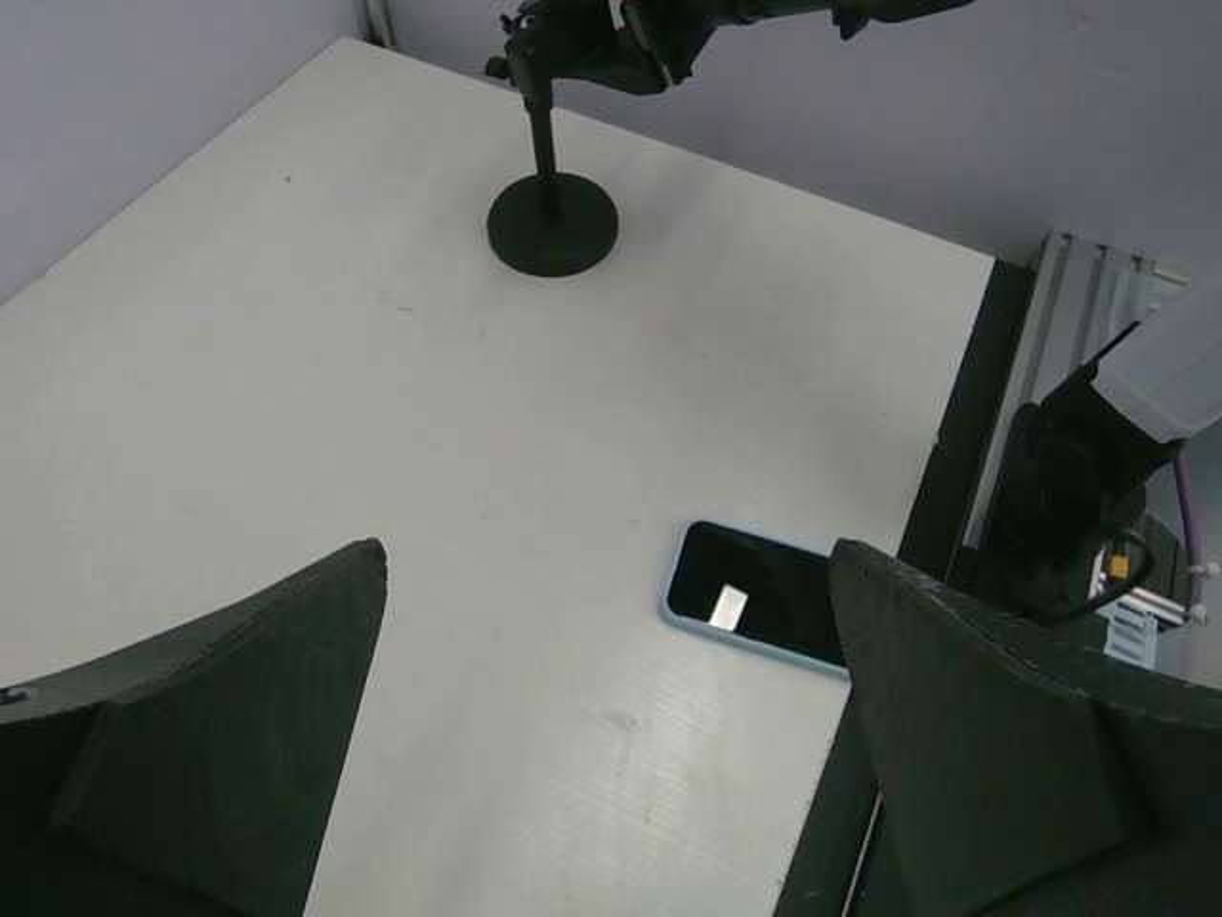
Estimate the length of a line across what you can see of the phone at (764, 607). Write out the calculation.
Physical size ≈ 7.3 cm
Edges: (751, 651), (784, 545)
Apparent size = √((784 - 751)² + (651 - 545)²) = 111 px
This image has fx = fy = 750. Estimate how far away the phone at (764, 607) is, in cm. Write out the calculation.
Distance from the camera = focal length × physical size / apparent size = 750 × 7.3 / 111 = 49.3 cm
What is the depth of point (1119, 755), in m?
0.065
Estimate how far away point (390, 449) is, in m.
0.532
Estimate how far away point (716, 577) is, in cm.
48.1
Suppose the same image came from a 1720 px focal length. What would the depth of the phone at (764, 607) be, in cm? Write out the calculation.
Distance from the camera = focal length × physical size / apparent size = 1720 × 7.3 / 111 = 113.1 cm
